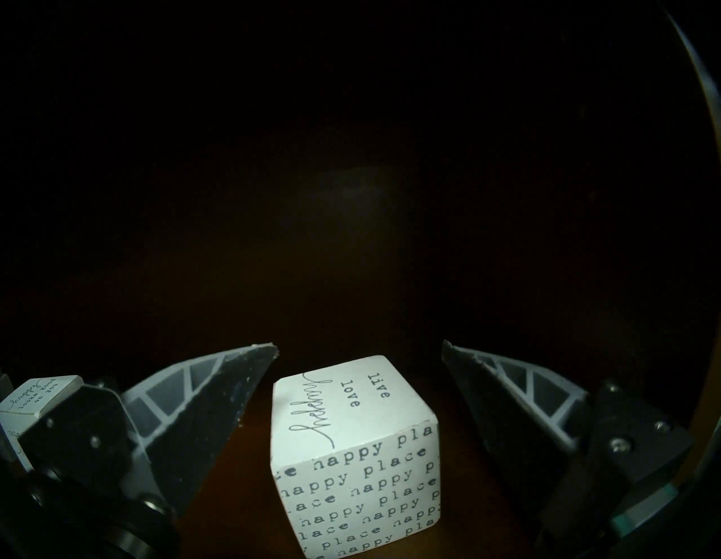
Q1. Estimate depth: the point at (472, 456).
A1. That's 17.1 cm.

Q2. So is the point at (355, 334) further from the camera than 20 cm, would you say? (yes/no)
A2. Yes.

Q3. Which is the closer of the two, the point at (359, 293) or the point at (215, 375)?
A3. It's the point at (215, 375).

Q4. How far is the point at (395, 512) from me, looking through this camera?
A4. About 12.0 cm.

